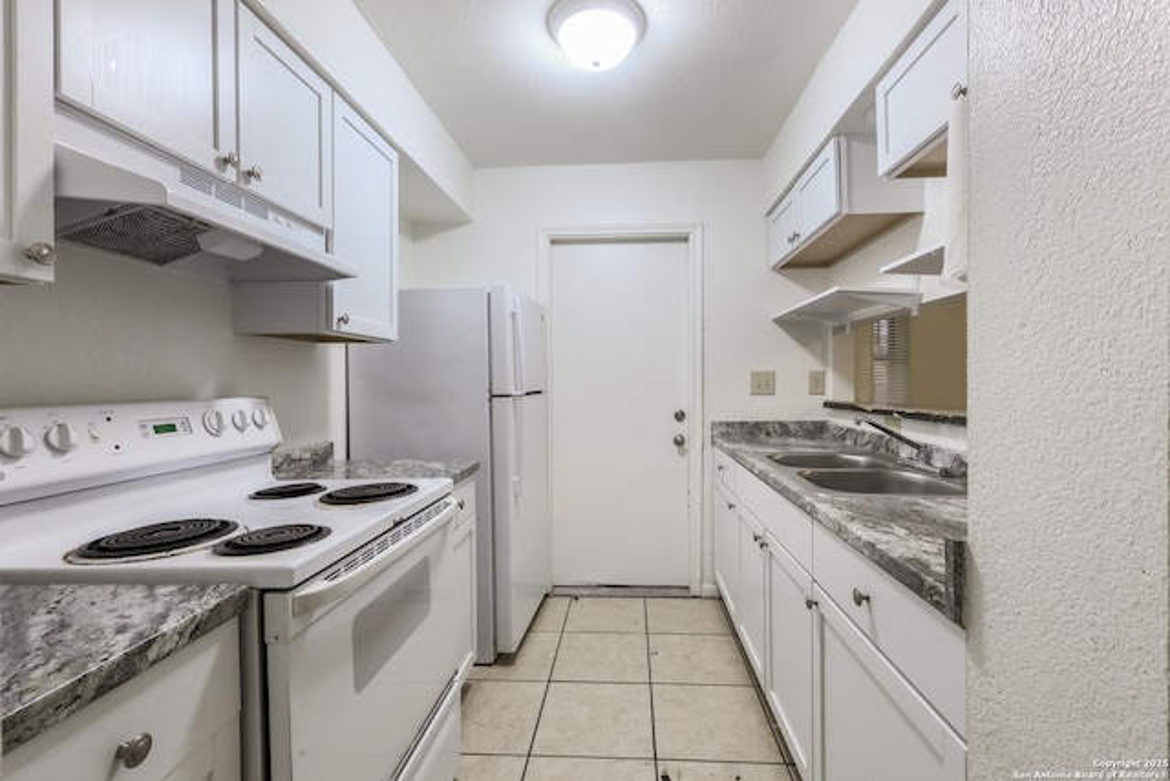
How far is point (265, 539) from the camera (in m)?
0.909
